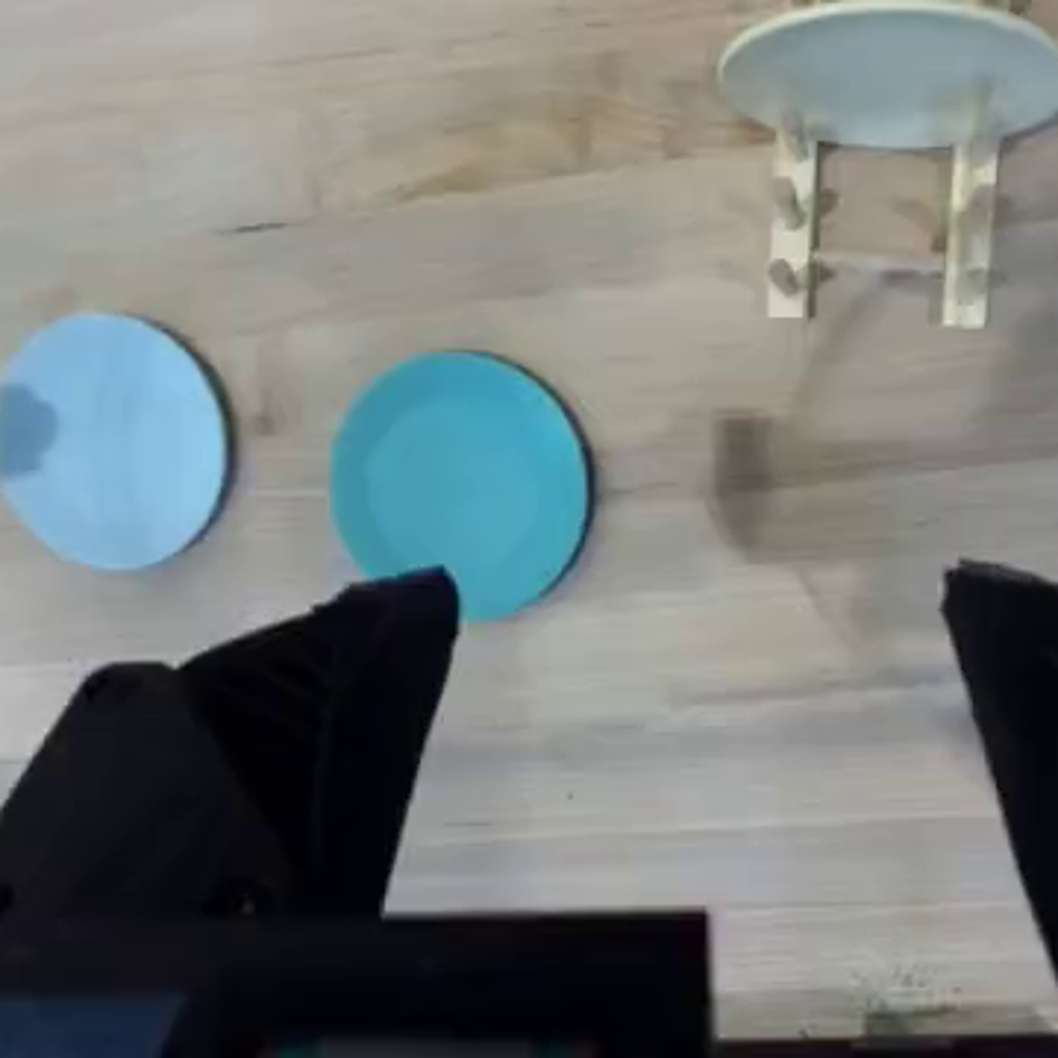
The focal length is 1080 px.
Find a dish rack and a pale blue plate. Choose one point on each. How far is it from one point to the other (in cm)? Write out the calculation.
Dish rack: at (868, 224), depth ≈ 42.3 cm
Pale blue plate: at (113, 439), depth ≈ 48.7 cm
Gap in the image plane ≈ 34.1 cm
Depth gap = 48.7 − 42.3 = 6.4 cm
Straight-line distance = √(gap in the image plane² + depth gap²) = √(34.1² + 6.4²) = 34.7 cm
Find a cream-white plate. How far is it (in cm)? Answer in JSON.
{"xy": [886, 63], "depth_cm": 33.8}
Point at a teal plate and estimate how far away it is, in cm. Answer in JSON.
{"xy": [462, 480], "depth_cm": 45.9}
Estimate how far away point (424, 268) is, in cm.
45.6
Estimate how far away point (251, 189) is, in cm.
46.5
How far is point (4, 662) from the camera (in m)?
0.516
